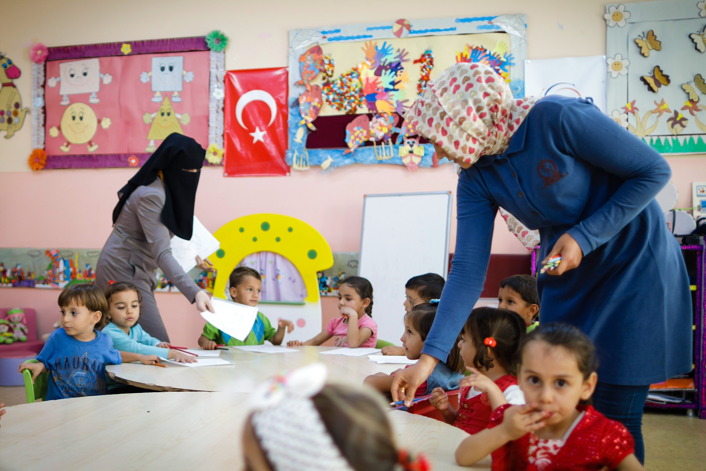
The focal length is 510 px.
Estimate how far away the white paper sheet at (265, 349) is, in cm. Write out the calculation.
Edges: (232, 346), (298, 350)
Actual size ≈ 31.5 cm
Size in the image = √((298 − 232)² + (350 − 346)²) = 66 px
Depth = focal length × actual size ÷ size in the image = 510 × 31.5 ÷ 66 = 243.4 cm
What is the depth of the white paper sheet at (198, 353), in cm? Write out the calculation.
Edges: (180, 350), (220, 352)
Actual size ≈ 17.1 cm
Size in the image = √((220 − 180)² + (352 − 350)²) = 40 px
Depth = focal length × actual size ÷ size in the image = 510 × 17.1 ÷ 40 = 218.0 cm
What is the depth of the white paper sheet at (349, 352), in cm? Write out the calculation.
Edges: (319, 352), (379, 351)
Actual size ≈ 27.2 cm
Size in the image = √((379 − 319)² + (352 − 351)²) = 60 px
Depth = focal length × actual size ÷ size in the image = 510 × 27.2 ÷ 60 = 231.2 cm
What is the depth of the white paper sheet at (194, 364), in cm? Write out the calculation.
Edges: (162, 360), (228, 361)
Actual size ≈ 25.9 cm
Size in the image = √((228 − 162)² + (361 − 360)²) = 66 px
Depth = focal length × actual size ÷ size in the image = 510 × 25.9 ÷ 66 = 200.1 cm
